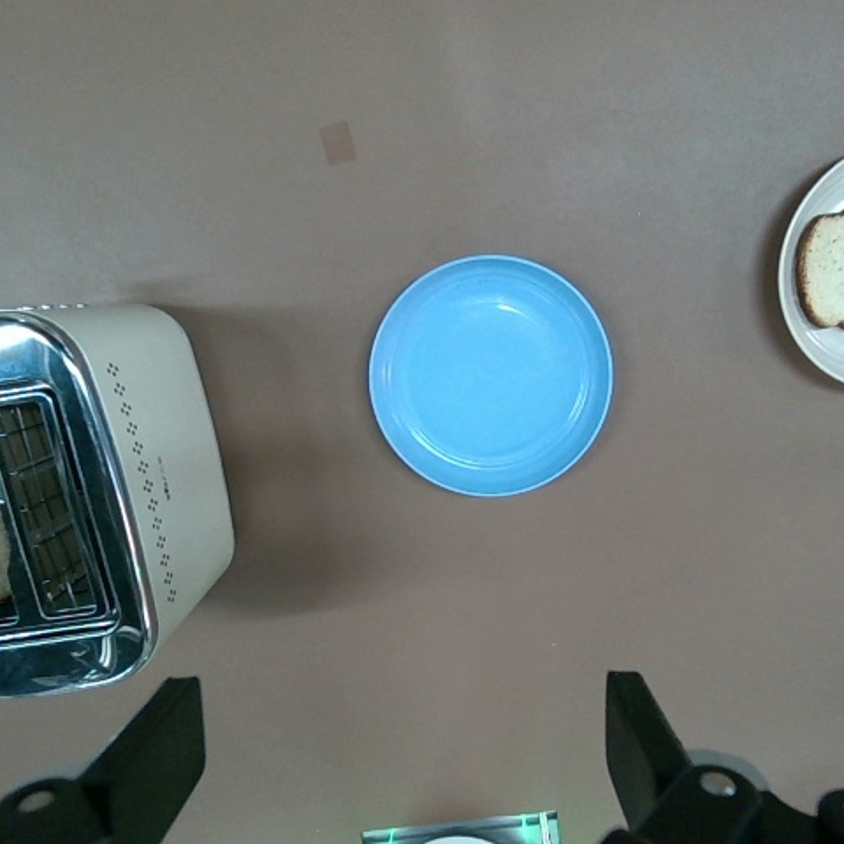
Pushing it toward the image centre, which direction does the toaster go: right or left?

right

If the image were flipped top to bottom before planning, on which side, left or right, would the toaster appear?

left

